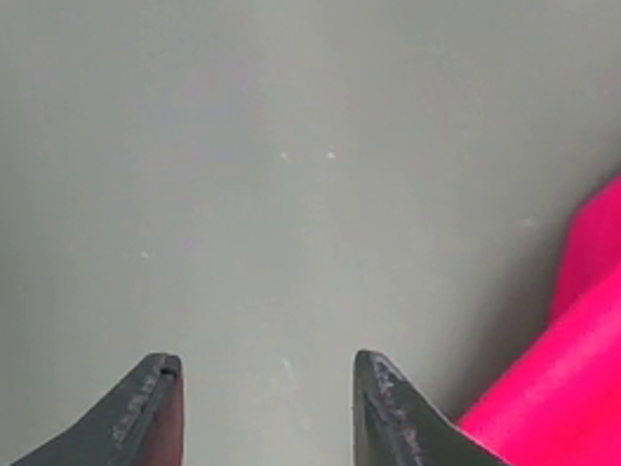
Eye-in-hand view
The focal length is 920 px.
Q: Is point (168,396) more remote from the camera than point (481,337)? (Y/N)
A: N
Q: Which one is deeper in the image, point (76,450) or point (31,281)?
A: I'd go with point (31,281).
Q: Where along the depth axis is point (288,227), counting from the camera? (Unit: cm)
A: Approximately 28.6 cm.
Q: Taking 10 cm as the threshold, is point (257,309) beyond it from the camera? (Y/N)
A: Y
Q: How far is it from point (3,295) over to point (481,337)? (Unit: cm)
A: It's about 15.0 cm.
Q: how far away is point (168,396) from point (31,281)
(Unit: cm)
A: Just about 16.7 cm.
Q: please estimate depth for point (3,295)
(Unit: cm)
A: I'd estimate 27.7 cm.
